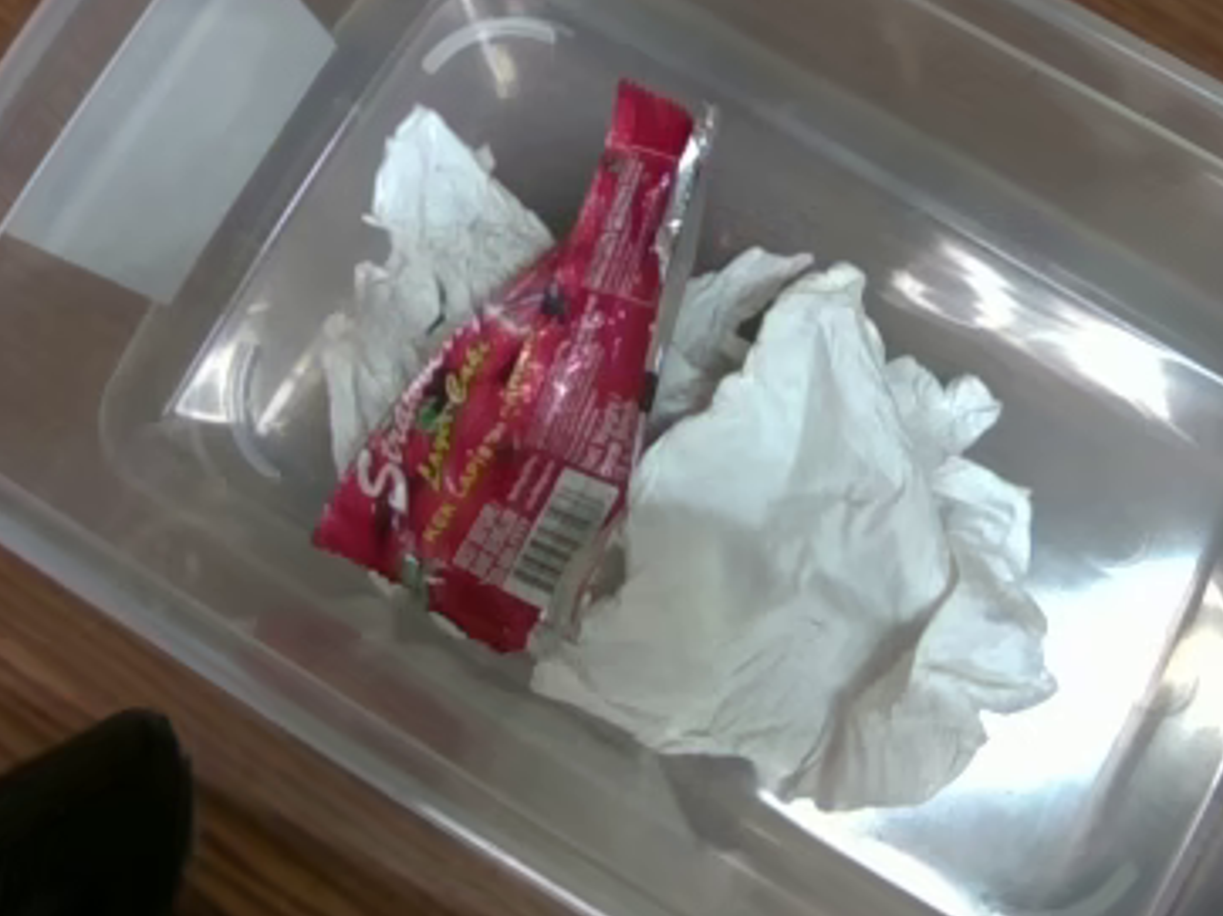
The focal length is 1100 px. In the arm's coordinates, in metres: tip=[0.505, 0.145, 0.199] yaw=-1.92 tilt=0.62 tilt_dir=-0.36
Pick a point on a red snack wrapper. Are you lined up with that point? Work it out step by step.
Red snack wrapper: pixel (478, 505)
Where the gripper would land if lowered straight down: (701, 644)
Gap right in the image ≈ -0.054 m
Gap up in the image ≈ 0.032 m
Image right, in the arm's axes = (cos(yaw), sin(yaw)) = (cos(-1.92), sin(-1.92)) = (-0.342, -0.940)
Image up, in the arm's axes = (-sin(yaw), cos(yaw)) = (0.940, -0.342)
Move = gap right * image right + gap up * image up = -0.054 * (-0.342, -0.940) + 0.032 * (0.940, -0.342) = (0.049, 0.040) m
Goal = tip + move = (0.505, 0.145) + (0.049, 0.040) = (0.554, 0.185) m
Distance to move = sqrt(0.049^2 + 0.040^2) = 0.063 m
Lined up (within 0.02 m)? 0.063 >= 0.02, so no
